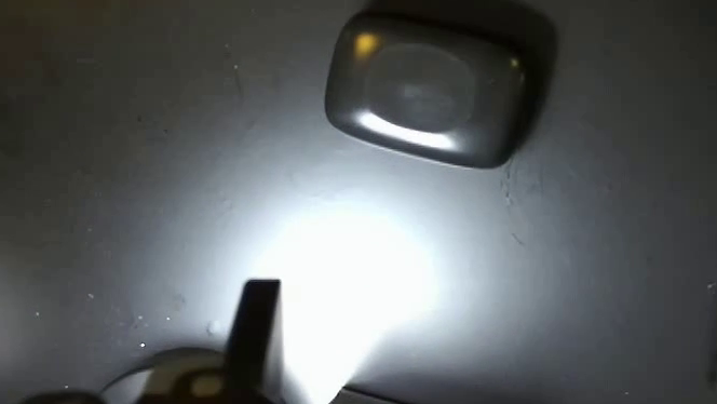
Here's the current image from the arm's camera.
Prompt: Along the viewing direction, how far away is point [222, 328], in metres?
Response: 0.426 metres.

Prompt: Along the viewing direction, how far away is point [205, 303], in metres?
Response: 0.427 metres.

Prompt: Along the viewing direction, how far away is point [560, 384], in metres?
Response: 0.379 metres.

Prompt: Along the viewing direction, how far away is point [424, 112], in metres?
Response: 0.355 metres.

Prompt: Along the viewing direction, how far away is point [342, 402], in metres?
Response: 0.401 metres.

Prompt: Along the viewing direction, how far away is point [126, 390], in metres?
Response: 0.439 metres.

